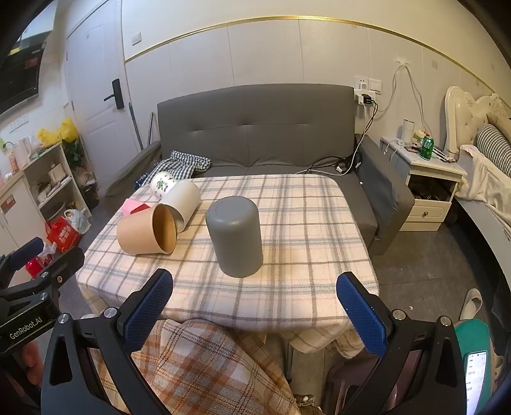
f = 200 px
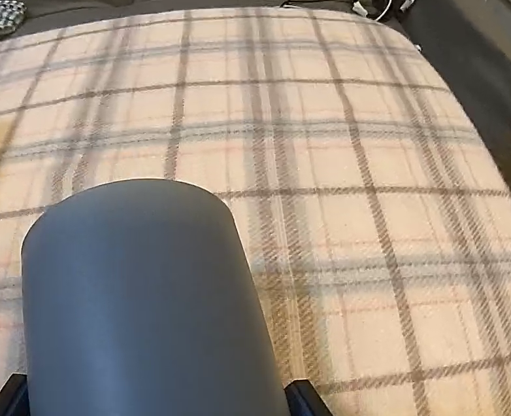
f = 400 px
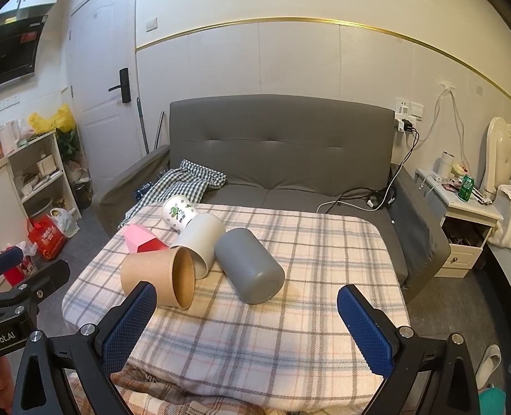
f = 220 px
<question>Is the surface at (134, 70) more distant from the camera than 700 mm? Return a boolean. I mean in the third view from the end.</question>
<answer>true</answer>
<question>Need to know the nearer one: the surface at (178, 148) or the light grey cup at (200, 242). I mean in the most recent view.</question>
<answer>light grey cup at (200, 242)</answer>
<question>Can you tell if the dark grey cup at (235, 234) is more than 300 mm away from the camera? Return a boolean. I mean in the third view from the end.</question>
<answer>false</answer>
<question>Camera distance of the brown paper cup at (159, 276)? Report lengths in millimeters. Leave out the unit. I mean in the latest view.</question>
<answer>241</answer>
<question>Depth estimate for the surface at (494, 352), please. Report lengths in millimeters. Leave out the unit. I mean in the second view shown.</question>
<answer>152</answer>
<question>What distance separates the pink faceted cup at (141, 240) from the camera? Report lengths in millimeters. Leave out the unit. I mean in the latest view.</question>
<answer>322</answer>
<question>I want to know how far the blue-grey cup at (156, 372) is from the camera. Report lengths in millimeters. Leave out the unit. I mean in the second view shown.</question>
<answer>75</answer>
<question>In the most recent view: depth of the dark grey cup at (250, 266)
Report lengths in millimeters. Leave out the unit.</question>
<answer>277</answer>
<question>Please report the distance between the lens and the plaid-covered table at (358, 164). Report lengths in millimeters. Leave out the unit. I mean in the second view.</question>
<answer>210</answer>
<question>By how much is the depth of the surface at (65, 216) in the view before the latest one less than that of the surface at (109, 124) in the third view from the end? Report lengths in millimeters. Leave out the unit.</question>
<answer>1093</answer>
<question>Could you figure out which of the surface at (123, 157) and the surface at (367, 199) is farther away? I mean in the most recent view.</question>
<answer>surface at (123, 157)</answer>
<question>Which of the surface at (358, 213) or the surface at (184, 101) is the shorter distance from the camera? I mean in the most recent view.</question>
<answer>surface at (358, 213)</answer>
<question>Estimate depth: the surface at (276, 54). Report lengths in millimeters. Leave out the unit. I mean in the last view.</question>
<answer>875</answer>
